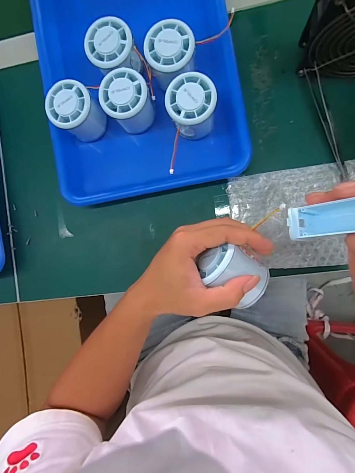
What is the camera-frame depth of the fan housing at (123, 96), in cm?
33.1
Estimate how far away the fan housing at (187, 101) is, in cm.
32.1
